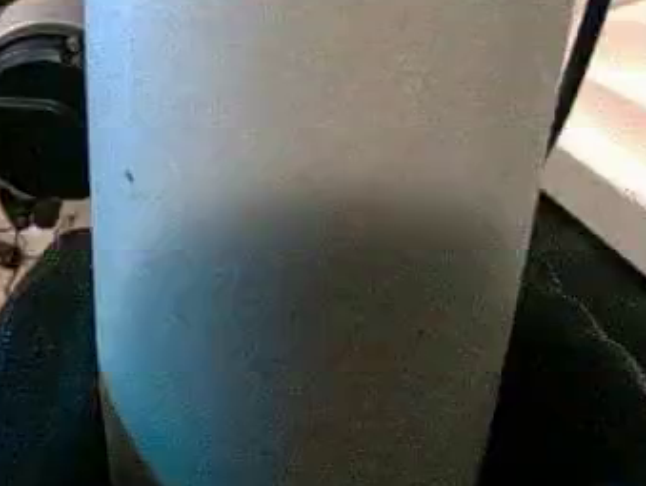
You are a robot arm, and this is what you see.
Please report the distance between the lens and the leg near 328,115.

Around 5.4cm.

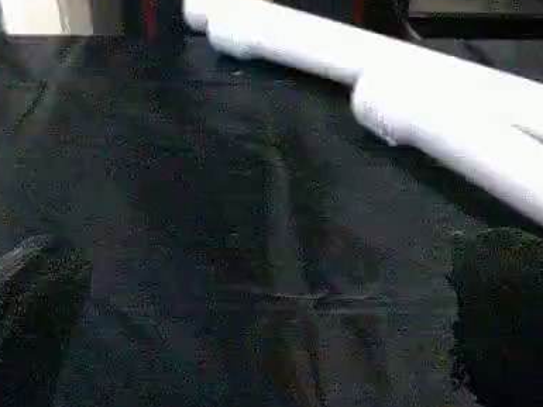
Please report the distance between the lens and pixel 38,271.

Around 8.1cm.

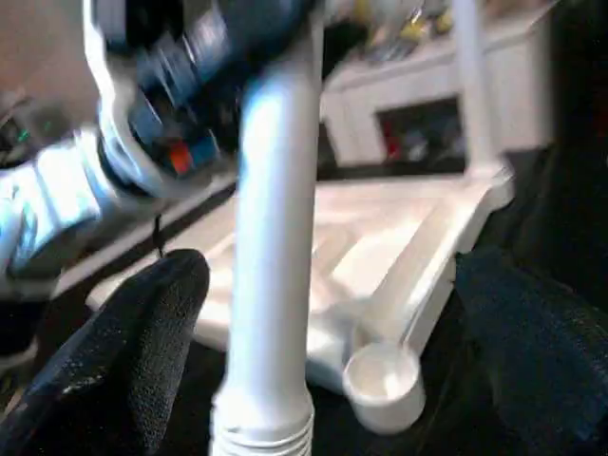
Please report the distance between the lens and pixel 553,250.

Around 44.4cm.

